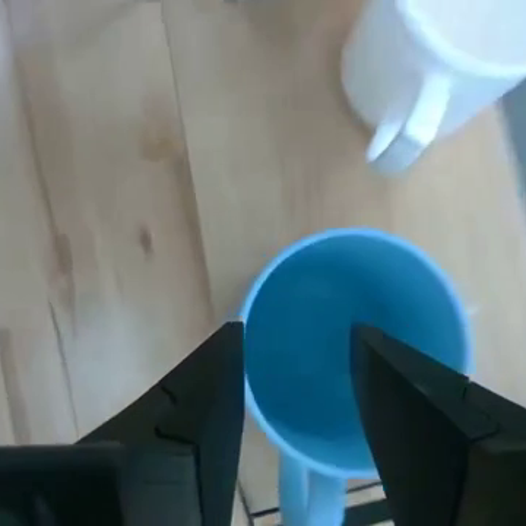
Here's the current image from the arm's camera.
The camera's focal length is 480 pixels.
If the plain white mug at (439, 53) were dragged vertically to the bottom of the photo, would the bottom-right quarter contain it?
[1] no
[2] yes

[2] yes

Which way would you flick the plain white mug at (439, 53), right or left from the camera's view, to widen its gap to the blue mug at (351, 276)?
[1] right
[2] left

[1] right

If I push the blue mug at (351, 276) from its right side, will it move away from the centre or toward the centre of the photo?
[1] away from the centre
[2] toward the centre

[2] toward the centre

